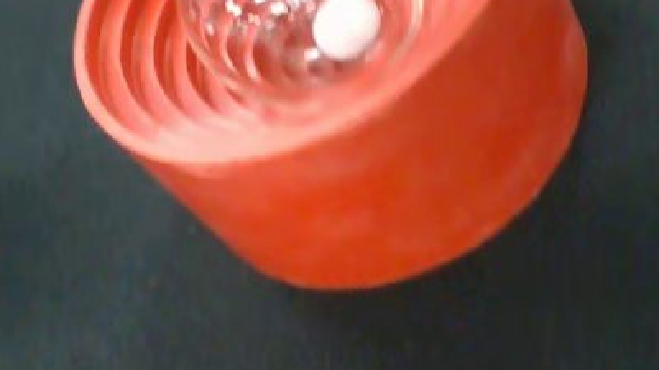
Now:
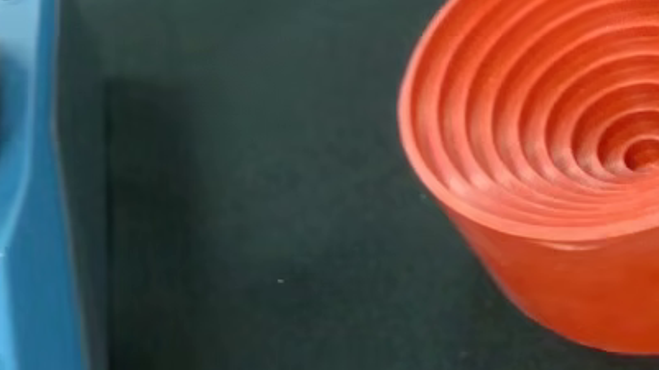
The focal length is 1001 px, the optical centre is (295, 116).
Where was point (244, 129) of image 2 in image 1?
out of view
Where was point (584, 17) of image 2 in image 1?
out of view
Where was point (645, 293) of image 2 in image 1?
[298, 225]
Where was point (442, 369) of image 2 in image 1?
[131, 299]
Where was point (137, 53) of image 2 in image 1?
out of view
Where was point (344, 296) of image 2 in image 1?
[54, 218]
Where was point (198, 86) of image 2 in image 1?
out of view
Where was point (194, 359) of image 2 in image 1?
out of view
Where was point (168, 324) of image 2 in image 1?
out of view
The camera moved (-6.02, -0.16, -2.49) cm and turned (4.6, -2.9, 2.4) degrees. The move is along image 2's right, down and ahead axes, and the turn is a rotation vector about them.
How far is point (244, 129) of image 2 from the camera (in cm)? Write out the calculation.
Same point in image 1: out of view, so can't triangulate
Estimated depth ≈ 34.5 cm
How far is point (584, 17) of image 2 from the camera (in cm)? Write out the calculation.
Same point in image 1: out of view, so can't triangulate
Estimated depth ≈ 24.8 cm
